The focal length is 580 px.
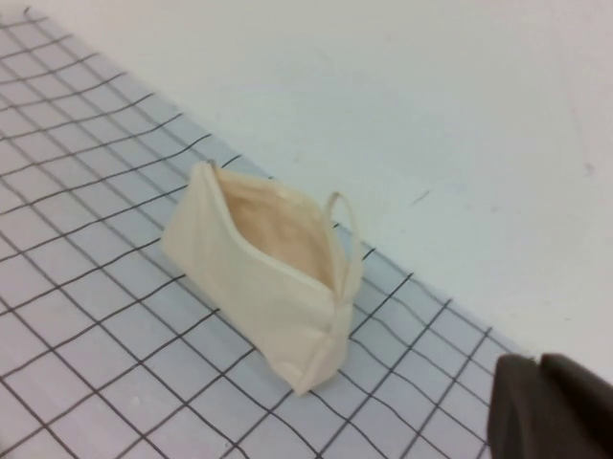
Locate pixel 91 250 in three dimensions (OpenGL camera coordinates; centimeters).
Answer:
(-20.8, -0.8, -56.9)

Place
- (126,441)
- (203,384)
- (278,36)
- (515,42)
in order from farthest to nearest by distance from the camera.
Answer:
(278,36)
(515,42)
(203,384)
(126,441)

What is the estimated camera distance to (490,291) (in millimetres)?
595

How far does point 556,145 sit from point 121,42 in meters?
0.599

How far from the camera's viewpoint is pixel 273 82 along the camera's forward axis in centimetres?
67.6

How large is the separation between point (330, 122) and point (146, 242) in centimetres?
23.9

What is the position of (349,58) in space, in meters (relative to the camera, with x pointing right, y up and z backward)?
(0.046, 0.190, -0.604)

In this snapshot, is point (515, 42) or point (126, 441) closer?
point (126, 441)

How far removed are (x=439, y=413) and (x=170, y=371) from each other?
225mm

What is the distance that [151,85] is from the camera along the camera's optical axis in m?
0.817

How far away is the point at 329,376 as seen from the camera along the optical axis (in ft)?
1.523

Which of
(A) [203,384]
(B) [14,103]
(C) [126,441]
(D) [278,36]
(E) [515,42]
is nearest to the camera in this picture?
(C) [126,441]

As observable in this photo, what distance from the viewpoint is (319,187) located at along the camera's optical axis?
2.259ft

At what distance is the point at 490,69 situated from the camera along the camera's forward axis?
1.706 ft

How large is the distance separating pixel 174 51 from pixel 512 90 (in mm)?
444

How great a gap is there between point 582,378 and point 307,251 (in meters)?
0.384

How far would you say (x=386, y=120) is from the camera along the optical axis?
601 mm

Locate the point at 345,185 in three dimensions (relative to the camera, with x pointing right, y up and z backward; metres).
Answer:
(0.046, 0.065, -0.662)

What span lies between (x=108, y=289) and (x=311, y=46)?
330 mm

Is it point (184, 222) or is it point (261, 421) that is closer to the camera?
point (261, 421)

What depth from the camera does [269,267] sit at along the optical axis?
1.383ft

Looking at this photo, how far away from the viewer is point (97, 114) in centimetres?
75.5

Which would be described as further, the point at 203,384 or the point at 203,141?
the point at 203,141
